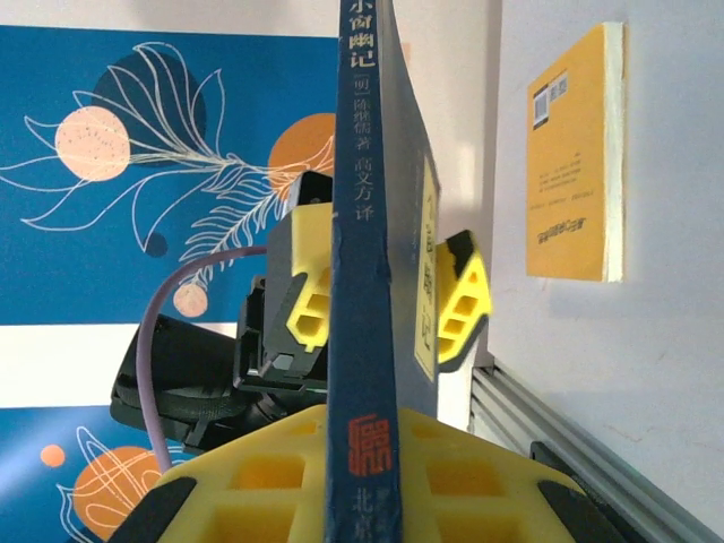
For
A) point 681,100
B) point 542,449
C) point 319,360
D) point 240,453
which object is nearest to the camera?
point 240,453

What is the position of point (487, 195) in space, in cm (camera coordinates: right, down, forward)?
(19.5, -11.3, 67.1)

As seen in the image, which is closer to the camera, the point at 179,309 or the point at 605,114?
the point at 605,114

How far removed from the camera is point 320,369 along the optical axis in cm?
20.3

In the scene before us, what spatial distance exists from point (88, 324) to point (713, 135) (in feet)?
2.432

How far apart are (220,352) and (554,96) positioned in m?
0.385

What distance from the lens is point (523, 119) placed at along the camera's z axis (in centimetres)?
52.7

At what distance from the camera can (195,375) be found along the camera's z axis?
254 mm

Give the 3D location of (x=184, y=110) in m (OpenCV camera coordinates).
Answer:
(-0.245, -0.226, 0.624)

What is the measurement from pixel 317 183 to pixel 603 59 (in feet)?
0.876

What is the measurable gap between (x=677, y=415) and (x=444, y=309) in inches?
8.90

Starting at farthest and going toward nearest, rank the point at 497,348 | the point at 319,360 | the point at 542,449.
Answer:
the point at 497,348, the point at 542,449, the point at 319,360

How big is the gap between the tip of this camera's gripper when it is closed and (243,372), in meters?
0.123

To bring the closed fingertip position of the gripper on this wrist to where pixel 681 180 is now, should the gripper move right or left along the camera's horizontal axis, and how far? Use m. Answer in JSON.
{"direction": "right", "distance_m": 0.216}

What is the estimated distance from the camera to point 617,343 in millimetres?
360

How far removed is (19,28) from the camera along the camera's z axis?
595 millimetres

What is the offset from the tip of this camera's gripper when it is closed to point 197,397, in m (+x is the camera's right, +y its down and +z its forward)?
(-0.094, 0.039, 0.158)

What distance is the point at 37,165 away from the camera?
0.617m

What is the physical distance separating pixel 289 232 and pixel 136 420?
17.8 cm

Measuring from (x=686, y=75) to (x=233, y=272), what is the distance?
0.556 m

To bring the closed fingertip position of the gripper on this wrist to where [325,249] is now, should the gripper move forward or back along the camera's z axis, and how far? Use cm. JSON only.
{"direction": "forward", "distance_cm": 6.5}

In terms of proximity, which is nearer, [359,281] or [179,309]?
[359,281]

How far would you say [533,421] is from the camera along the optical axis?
502 mm

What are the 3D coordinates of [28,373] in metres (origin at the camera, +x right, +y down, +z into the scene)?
(-0.489, 0.154, 0.651)

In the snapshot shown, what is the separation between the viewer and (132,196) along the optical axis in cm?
63.2

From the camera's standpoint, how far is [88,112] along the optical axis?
2.014 ft

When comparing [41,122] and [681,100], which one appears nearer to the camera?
[681,100]
